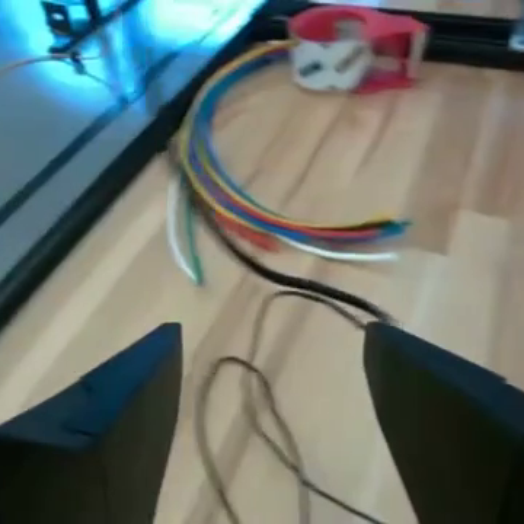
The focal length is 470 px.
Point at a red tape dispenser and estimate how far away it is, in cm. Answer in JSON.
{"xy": [355, 53], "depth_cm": 46.2}
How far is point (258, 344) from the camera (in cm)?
31.3
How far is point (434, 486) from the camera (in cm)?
7.4
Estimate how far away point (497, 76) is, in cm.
47.8
